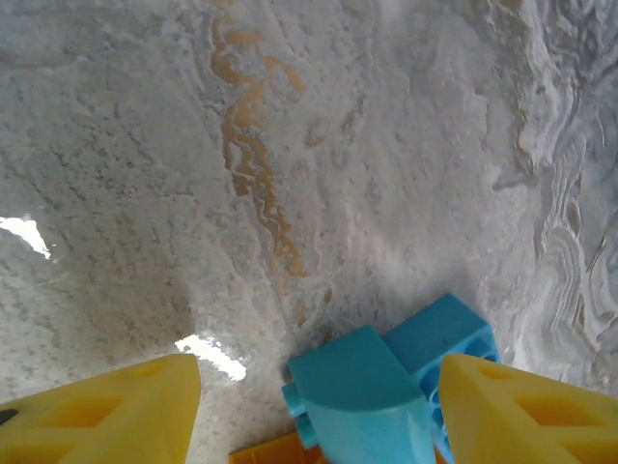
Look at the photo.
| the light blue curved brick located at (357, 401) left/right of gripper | right |
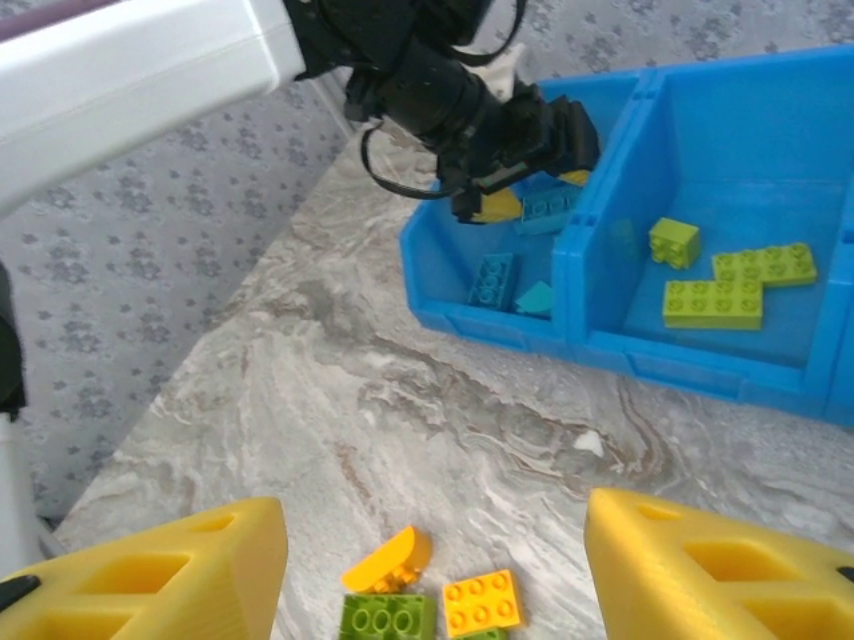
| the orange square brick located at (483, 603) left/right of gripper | right |
